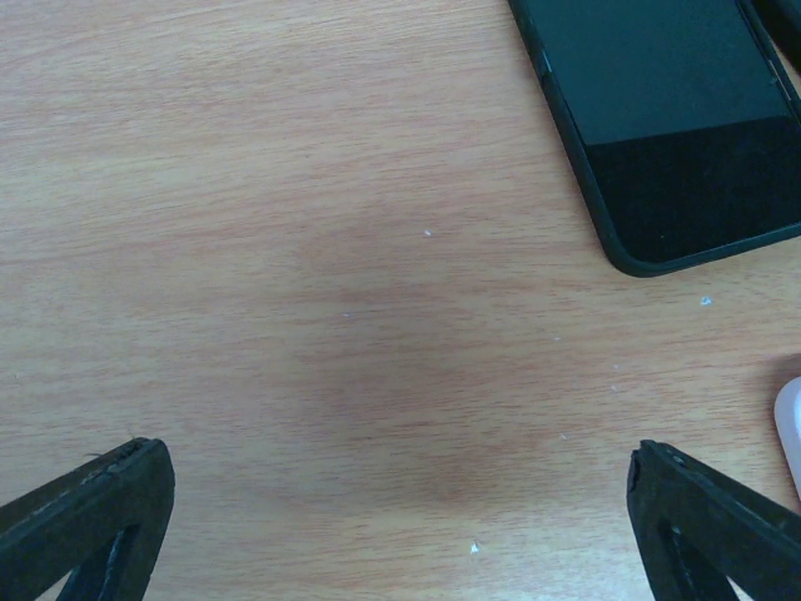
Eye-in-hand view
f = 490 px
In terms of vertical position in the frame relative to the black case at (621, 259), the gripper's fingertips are further down.
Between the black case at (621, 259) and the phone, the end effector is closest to the black case.
